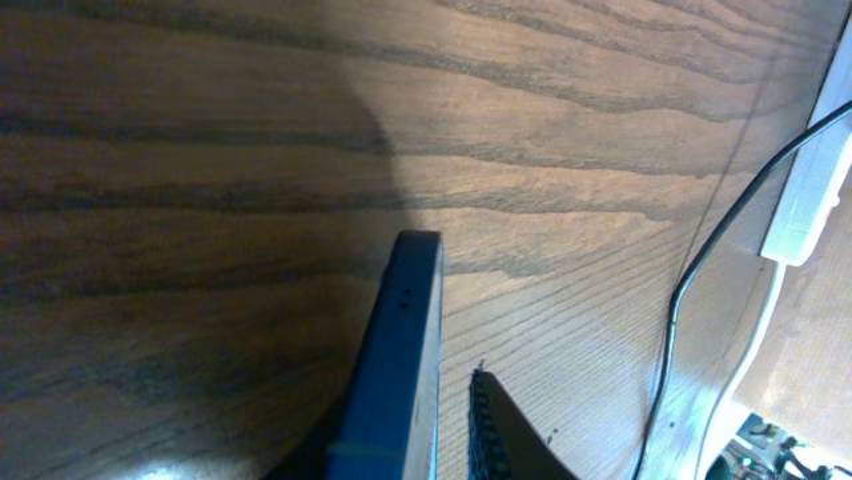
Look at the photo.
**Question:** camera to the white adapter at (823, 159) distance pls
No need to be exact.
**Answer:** 30 centimeters

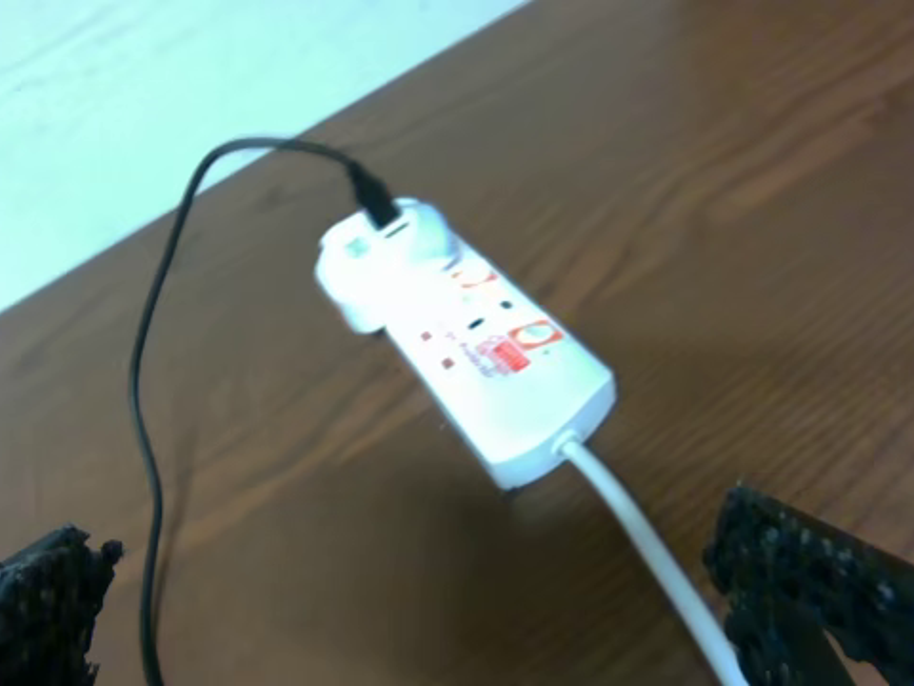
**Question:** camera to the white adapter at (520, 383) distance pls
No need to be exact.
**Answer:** 26 centimeters

